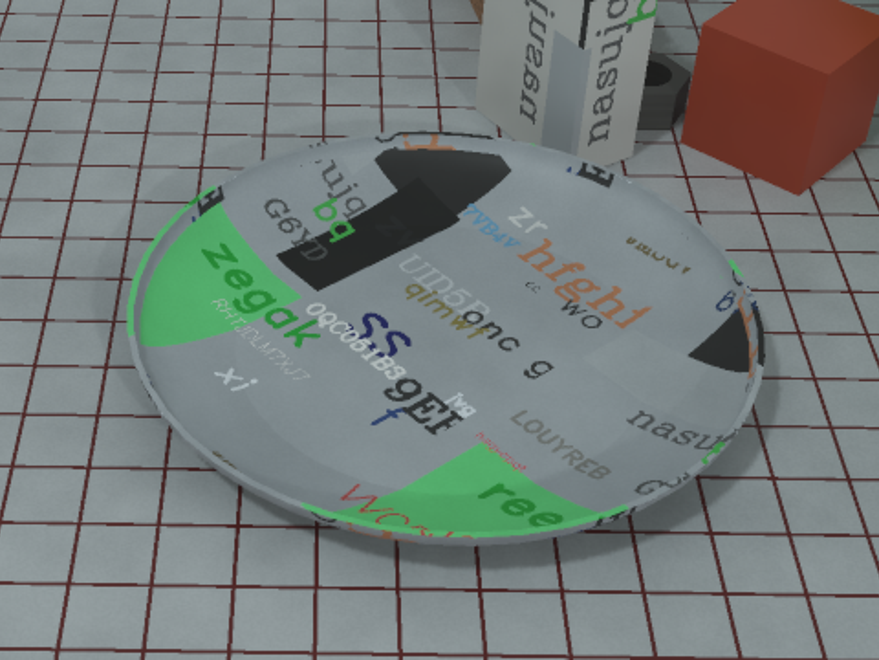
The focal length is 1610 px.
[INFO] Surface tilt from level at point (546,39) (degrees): 90
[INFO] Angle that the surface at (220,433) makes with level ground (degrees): 21
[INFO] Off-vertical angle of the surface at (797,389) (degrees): 90
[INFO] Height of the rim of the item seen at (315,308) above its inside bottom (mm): 15
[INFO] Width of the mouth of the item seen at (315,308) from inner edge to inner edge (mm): 162
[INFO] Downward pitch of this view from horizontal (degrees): 40
